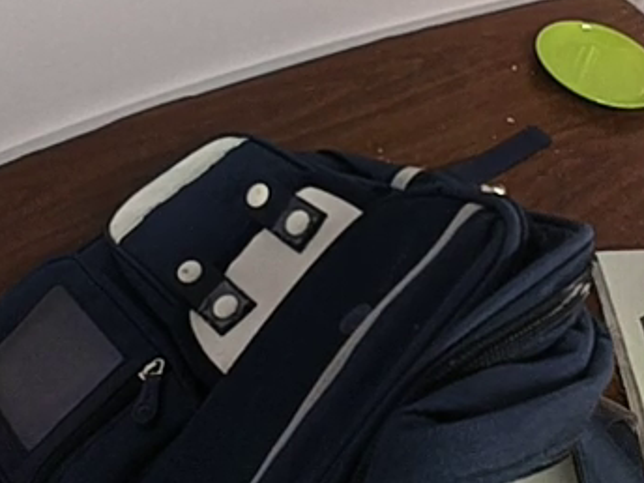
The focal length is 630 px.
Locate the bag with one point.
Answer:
[242, 356]

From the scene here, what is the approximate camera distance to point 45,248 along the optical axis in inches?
18.50

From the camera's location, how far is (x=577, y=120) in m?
0.58

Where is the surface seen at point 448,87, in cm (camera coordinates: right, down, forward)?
(12.4, -15.3, 60.1)

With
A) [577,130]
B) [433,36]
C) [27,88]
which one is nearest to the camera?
[27,88]

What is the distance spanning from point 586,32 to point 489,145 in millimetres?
235

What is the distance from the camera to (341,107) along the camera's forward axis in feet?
1.89

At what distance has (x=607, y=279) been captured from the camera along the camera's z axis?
1.456 ft

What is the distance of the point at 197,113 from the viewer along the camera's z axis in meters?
0.57

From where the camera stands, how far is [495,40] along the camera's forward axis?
25.85 inches

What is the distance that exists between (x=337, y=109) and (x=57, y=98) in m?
0.26

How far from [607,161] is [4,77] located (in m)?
0.56

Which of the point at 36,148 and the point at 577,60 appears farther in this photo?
the point at 577,60

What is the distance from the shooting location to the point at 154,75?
22.67 inches

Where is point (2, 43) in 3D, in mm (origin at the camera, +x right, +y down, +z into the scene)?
(-273, -161, 469)

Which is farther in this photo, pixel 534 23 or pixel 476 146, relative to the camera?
pixel 534 23

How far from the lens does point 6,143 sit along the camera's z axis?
540 millimetres

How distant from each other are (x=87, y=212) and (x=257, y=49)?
243 millimetres
